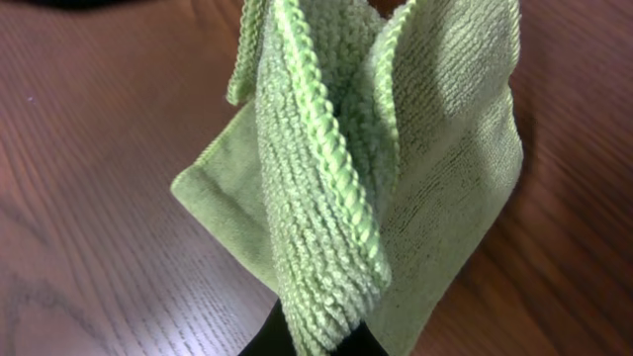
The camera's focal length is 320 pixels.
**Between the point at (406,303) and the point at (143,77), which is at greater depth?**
point at (143,77)

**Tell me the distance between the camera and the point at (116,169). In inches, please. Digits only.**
8.7

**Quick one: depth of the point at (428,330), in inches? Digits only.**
6.9

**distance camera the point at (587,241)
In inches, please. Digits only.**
6.8

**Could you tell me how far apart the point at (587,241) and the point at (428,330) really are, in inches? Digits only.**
3.9

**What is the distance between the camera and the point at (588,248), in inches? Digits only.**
6.8

